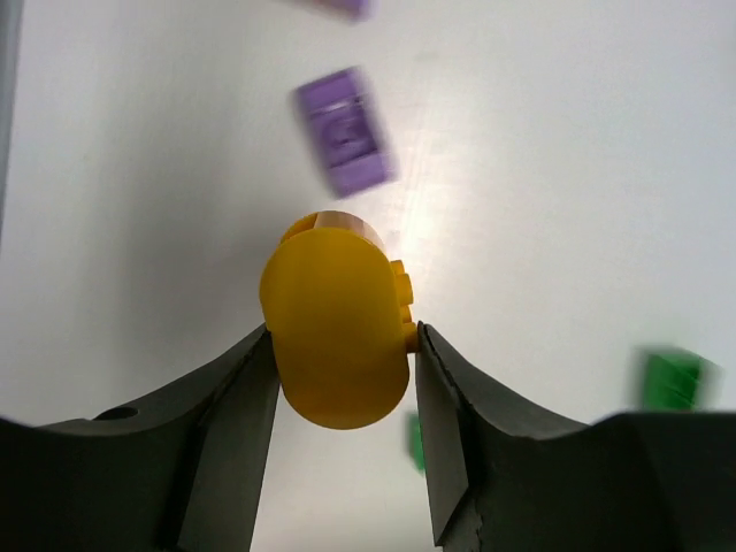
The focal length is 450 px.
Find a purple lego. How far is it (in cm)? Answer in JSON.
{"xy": [334, 100], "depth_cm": 22.4}
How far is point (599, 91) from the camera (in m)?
0.256
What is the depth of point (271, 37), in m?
0.232
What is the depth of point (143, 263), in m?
0.249
